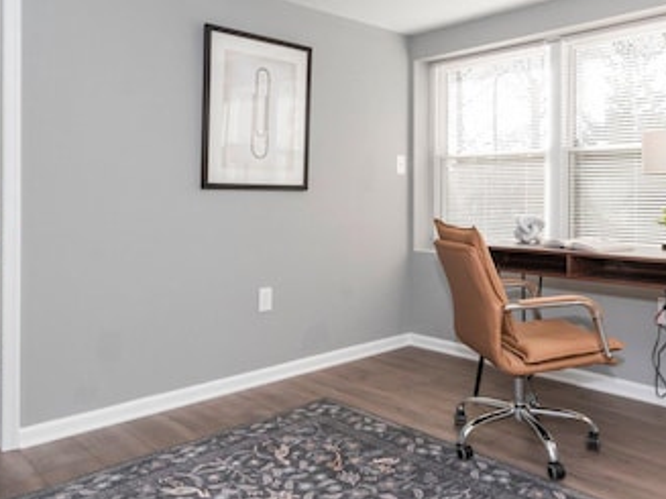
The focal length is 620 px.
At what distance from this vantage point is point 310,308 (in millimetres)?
3945

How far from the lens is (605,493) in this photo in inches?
89.0

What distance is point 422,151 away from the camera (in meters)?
4.45

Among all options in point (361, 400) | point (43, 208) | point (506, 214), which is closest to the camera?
point (43, 208)

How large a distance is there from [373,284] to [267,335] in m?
0.93

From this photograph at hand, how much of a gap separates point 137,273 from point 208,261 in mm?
401

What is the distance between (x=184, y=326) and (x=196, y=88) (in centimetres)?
127

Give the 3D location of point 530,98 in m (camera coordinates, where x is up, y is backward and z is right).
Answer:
(0.97, -3.82, 1.27)

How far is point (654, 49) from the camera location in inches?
124

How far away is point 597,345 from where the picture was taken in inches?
101

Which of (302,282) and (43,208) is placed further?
(302,282)

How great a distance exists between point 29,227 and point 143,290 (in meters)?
0.62

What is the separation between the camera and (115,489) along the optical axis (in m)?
2.42

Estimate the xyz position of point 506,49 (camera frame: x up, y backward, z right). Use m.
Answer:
(1.31, -3.90, 1.13)

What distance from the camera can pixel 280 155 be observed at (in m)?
3.68

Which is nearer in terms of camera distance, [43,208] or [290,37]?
[43,208]

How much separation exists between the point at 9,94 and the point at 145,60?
0.66 m

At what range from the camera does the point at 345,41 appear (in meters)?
3.98

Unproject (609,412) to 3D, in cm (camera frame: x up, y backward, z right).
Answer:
(-83, -310, 142)

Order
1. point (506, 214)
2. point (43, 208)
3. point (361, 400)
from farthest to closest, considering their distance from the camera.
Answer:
point (506, 214) > point (361, 400) > point (43, 208)

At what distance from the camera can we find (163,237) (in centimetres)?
327

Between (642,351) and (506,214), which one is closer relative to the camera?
(642,351)

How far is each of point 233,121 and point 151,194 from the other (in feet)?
2.02
